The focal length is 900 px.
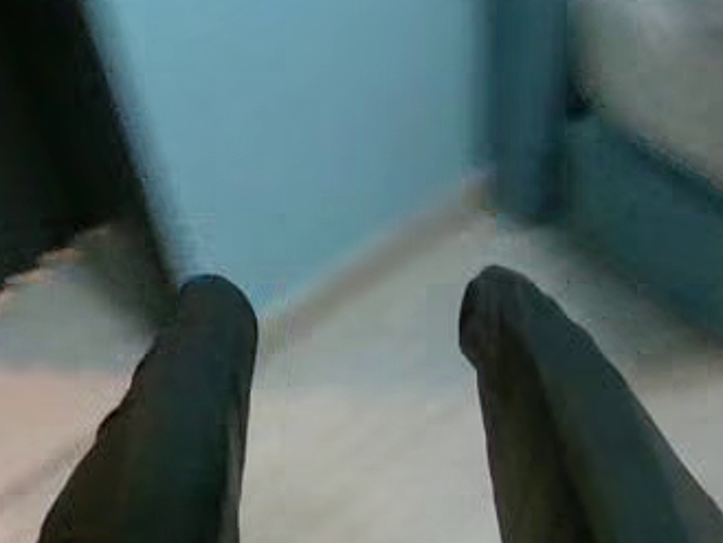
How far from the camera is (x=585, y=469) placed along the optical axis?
0.243 ft

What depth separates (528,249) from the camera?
112.6 centimetres

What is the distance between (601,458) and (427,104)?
0.927m

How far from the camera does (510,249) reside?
1130 mm

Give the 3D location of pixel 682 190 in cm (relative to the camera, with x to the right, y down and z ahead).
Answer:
(30.5, -7.9, 86.7)

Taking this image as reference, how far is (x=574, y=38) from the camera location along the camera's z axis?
34.27 inches

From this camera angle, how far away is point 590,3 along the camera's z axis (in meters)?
0.831

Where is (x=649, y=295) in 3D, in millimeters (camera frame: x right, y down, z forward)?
(318, 24, 1017)

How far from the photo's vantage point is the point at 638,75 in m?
0.828

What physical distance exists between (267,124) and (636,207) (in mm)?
385

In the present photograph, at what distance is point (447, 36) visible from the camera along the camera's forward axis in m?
0.926

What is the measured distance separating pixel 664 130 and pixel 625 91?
0.053 meters

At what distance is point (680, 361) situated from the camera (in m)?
1.001

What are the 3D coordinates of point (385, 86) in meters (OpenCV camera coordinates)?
(0.026, -0.193, 0.918)

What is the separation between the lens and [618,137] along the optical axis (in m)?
0.897
